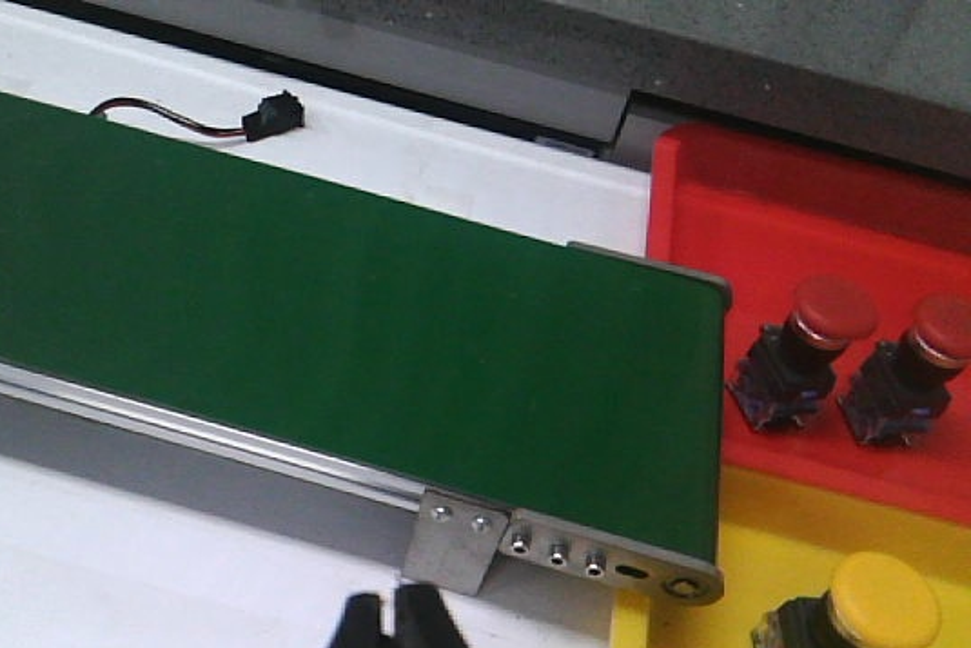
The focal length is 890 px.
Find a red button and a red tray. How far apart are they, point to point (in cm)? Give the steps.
Red button: pixel (835, 309), depth ≈ 39.7 cm
Red tray: pixel (750, 209), depth ≈ 55.1 cm
Gap across the image ≈ 8.3 cm
Depth gap = 55.1 - 39.7 = 15.4 cm
Straight-line distance = √(gap across the image² + depth gap²) = √(8.3² + 15.4²) = 17.5 cm
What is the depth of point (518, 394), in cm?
36.0
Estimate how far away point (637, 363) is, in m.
0.38
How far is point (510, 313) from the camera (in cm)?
38.5
